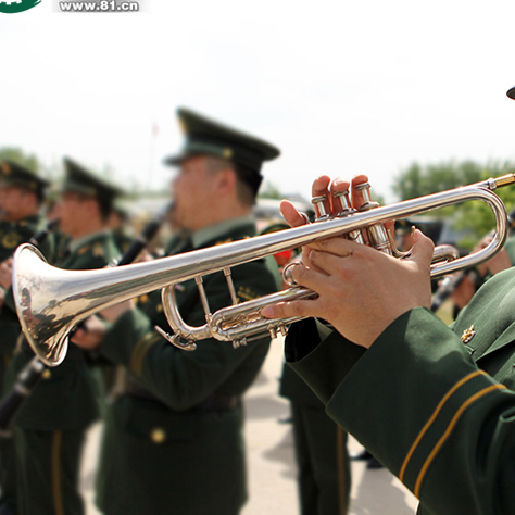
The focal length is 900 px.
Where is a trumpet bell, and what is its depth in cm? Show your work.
Location: (44, 303)
Edges: (30, 245), (57, 364)
Size in the image = √((57 - 30)² + (364 - 245)²) = 122 px
Physical size ≈ 13.2 cm
Depth = focal length × physical size / size in the image = 900 × 13.2 / 122 = 97.4 cm
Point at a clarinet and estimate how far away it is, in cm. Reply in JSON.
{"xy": [36, 366], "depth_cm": 173.8}
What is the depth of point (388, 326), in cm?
78.3
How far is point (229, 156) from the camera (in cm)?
162.4
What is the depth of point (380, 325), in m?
0.788
